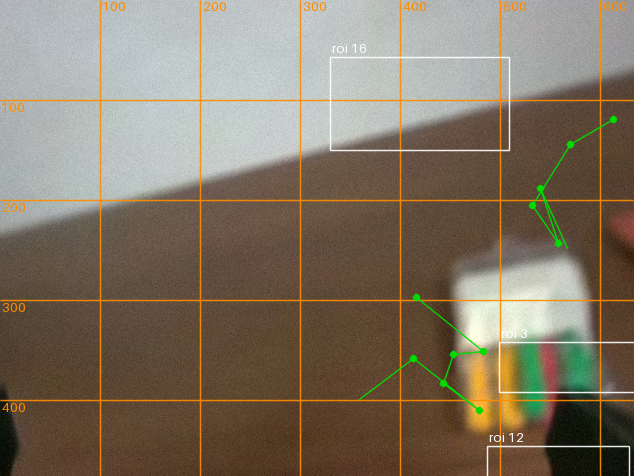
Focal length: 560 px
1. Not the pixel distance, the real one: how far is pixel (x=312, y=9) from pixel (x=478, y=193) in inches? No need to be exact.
10 in.
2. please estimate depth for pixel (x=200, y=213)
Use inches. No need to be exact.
23 in.
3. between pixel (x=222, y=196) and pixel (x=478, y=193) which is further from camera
Pixel (x=222, y=196).
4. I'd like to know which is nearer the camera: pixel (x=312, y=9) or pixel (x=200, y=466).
Pixel (x=200, y=466).
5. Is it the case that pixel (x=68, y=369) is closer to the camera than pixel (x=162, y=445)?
No.
